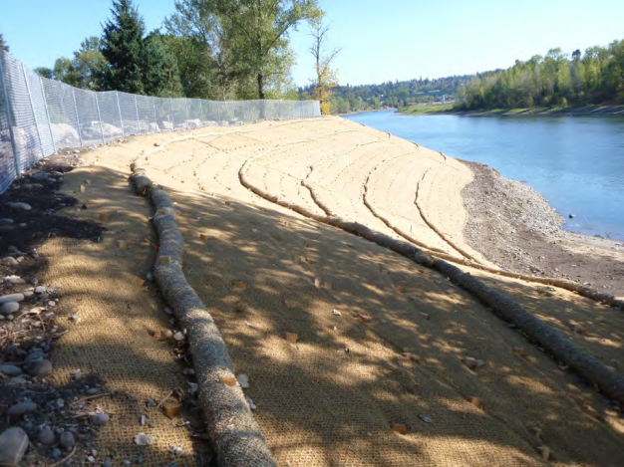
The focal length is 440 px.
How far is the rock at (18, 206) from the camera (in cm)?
565.2
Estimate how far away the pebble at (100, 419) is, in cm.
256.5
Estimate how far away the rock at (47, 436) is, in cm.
234.6
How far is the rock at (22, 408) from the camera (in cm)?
245.3
